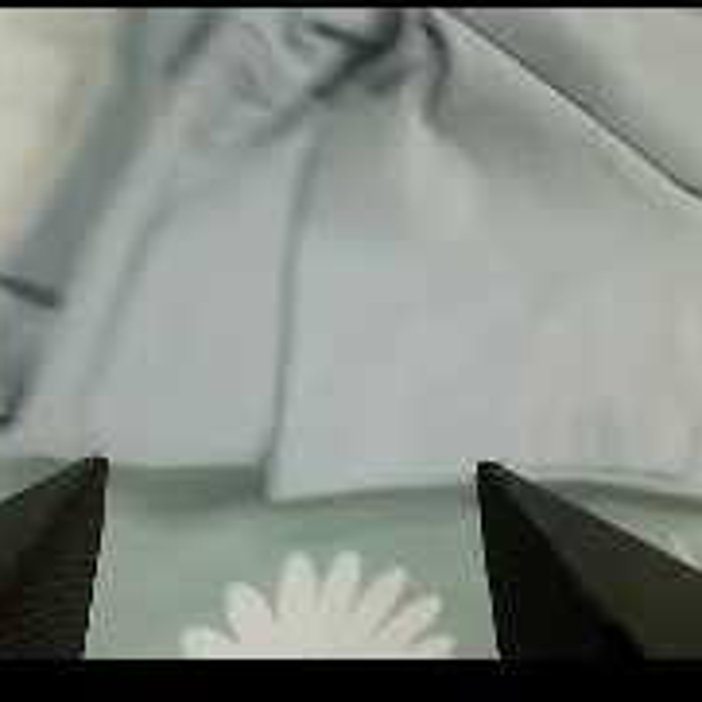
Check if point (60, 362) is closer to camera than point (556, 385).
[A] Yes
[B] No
[A]
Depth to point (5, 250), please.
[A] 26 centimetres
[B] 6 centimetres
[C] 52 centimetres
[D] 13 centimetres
[A]
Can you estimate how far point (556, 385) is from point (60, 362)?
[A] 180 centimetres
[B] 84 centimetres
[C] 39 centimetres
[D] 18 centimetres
[D]
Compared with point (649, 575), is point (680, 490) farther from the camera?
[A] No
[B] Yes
[B]
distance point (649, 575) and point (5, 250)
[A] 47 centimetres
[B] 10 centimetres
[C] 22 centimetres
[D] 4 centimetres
[C]
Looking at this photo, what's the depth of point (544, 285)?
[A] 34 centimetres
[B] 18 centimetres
[A]
